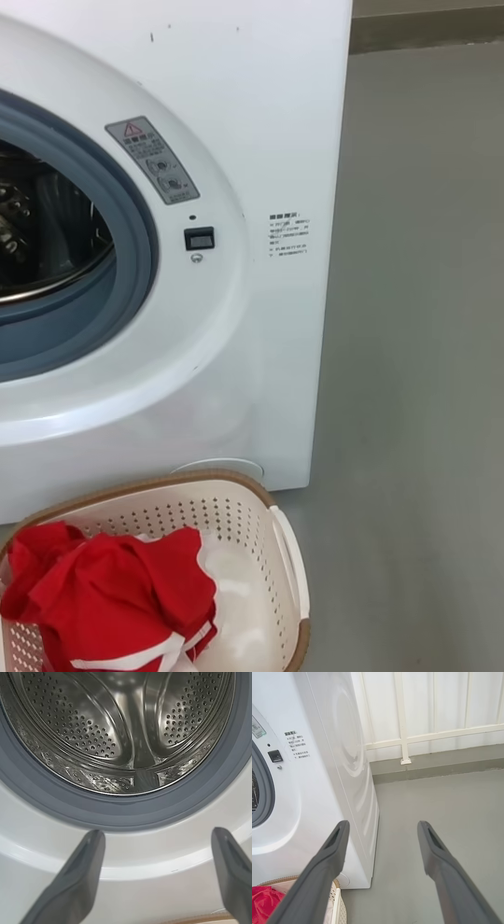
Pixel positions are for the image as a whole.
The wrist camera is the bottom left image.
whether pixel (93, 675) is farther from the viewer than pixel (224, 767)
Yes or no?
Yes
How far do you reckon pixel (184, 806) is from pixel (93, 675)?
Somewhere around 43.8 cm.
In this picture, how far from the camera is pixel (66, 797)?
Pixel (66, 797) sits about 40.0 cm away.
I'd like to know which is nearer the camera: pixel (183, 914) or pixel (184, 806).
Pixel (184, 806) is closer.
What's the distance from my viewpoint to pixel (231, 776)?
It's about 35.4 cm away.
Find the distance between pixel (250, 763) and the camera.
I'd estimate 34.8 cm.
